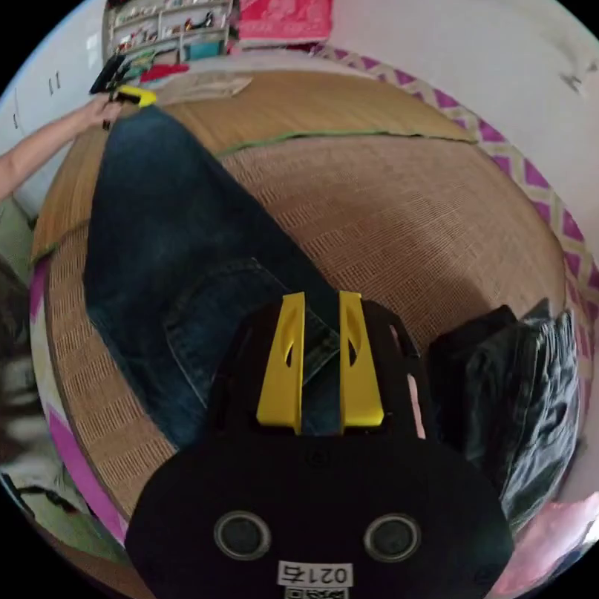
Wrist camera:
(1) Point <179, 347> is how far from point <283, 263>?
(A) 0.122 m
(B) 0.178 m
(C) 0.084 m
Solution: (B) 0.178 m
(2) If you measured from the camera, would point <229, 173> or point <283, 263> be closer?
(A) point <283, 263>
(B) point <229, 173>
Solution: (A) point <283, 263>
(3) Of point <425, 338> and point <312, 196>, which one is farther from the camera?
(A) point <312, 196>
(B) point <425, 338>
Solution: (A) point <312, 196>
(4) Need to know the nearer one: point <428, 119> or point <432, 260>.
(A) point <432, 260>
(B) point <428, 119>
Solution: (A) point <432, 260>
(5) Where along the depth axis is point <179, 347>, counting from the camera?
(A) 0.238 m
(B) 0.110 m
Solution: (A) 0.238 m
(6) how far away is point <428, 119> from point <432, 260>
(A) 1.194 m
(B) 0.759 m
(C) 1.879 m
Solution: (A) 1.194 m
